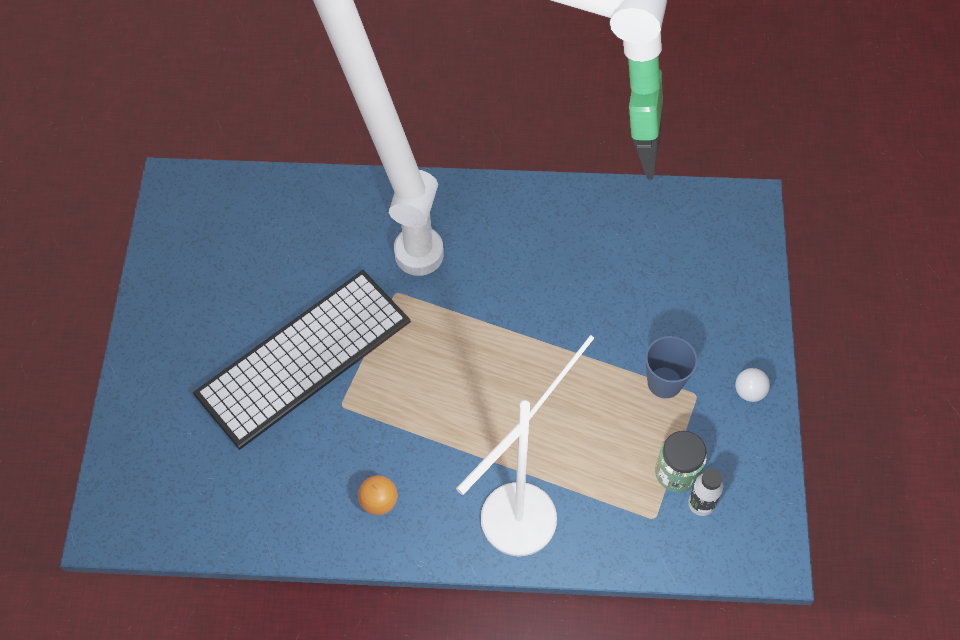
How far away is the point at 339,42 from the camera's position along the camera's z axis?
1.699 metres

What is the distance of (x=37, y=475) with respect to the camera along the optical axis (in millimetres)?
2683

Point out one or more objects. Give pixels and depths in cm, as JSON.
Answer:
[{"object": "keyboard", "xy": [301, 359], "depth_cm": 209.1}, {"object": "jar", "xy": [680, 461], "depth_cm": 191.4}]

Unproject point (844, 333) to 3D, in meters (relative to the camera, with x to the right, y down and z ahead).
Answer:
(0.820, 0.030, 2.825)

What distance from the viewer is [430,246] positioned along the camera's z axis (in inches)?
84.86

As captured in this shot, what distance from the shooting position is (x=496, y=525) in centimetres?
195.5

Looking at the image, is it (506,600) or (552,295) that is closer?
(552,295)

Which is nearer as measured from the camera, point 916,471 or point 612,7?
point 612,7

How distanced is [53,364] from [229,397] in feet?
3.034

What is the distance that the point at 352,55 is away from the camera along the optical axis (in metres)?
1.720

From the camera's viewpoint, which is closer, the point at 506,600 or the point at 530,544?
the point at 530,544

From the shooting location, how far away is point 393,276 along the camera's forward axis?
2.185 meters

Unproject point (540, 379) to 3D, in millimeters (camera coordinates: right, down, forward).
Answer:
(101, 99, 2088)

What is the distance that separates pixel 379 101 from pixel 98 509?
31.04 inches

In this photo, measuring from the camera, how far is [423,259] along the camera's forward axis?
7.086 feet

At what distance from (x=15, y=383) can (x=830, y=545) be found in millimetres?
1795

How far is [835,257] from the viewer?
292.0 cm

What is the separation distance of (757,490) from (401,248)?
72.1cm
